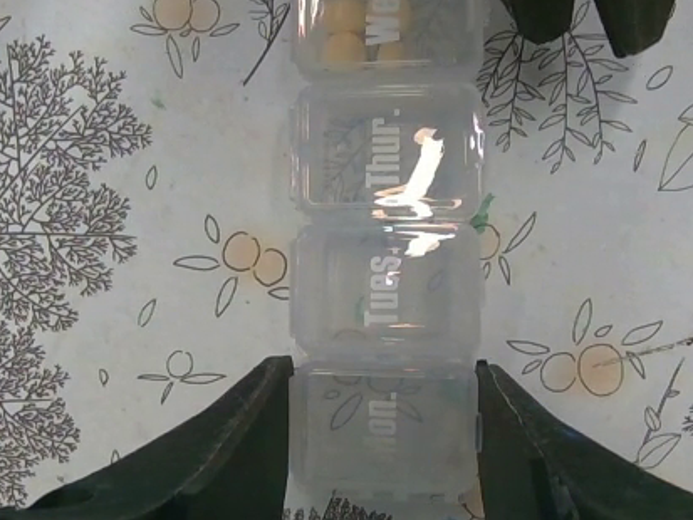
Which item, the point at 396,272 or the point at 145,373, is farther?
the point at 145,373

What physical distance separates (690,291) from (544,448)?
0.276ft

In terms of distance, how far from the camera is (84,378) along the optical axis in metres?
0.165

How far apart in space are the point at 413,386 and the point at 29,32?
12.7cm

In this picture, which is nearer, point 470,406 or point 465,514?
point 470,406

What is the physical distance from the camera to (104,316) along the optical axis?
165 millimetres

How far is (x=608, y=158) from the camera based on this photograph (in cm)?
15.4

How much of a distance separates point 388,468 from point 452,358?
0.087 ft

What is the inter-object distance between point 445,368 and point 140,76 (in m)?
0.101

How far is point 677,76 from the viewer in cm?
15.3

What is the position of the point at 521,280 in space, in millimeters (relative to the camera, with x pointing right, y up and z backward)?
(42, -5, -155)

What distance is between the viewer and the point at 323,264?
0.479ft

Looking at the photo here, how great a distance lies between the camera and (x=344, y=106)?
0.146 metres

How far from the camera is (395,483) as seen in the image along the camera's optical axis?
136mm

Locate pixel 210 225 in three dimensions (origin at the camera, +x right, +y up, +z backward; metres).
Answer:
(-0.033, 0.008, -0.163)

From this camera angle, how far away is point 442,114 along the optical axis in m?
0.141

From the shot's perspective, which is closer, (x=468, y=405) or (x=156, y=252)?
(x=468, y=405)

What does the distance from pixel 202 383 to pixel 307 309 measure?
0.114 feet

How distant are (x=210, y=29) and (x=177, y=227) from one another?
4.8cm

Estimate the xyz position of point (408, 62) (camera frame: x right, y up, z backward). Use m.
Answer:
(0.014, 0.044, -0.148)

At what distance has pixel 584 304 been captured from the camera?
154 mm
